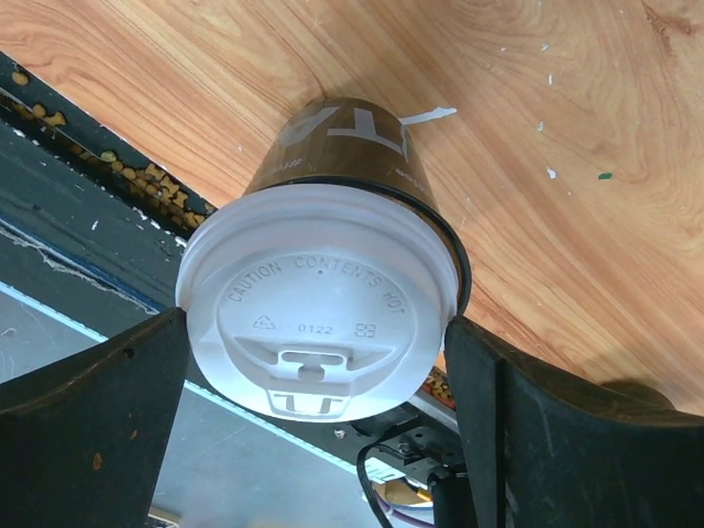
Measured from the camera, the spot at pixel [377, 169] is 14 centimetres away.
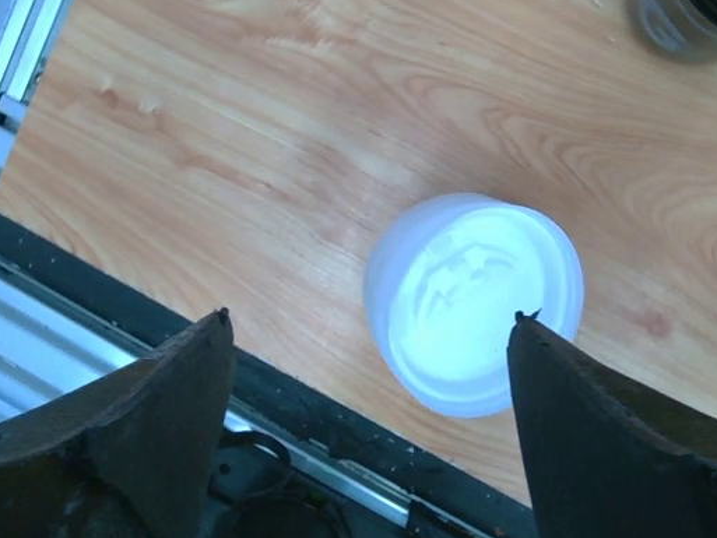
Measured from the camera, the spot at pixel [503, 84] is 29 centimetres away.
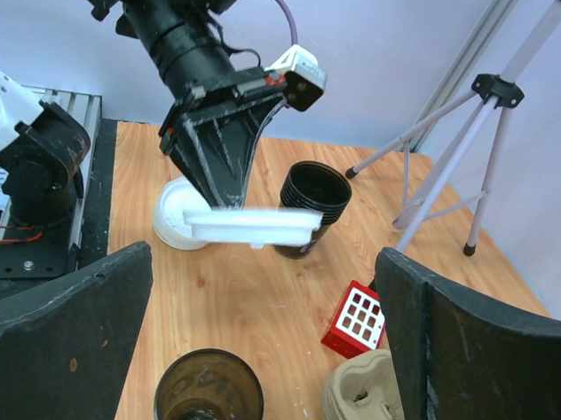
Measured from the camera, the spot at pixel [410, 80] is 84 centimetres away.
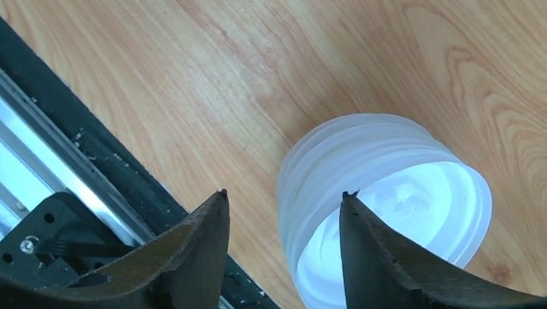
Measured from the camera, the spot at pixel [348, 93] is 22 centimetres away.
